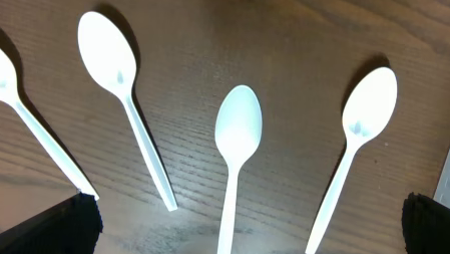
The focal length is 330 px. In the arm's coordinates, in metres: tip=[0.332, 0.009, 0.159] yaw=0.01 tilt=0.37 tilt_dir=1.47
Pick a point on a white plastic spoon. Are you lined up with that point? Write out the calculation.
White plastic spoon: pixel (239, 121)
Where the gripper would land: (236, 121)
Offset right in the image ≈ 0.002 m
Offset up in the image ≈ 0.000 m
Image right, in the arm's axes = (cos(yaw), sin(yaw)) = (cos(0.01), sin(0.01)) = (1.000, 0.010)
Image up, in the arm's axes = (-sin(yaw), cos(yaw)) = (-0.010, 1.000)
Move = offset right × image right + offset up × image up = 0.002 × (1.000, 0.010) + 0.000 × (-0.010, 1.000) = (0.002, 0.000) m
Goal = tip + move = (0.332, 0.009) + (0.002, 0.000) = (0.334, 0.009) m
Distance to move = √(0.002² + 0.000²) = 0.002 m
Lined up (within 0.02 m)? 0.002 < 0.02, so yes
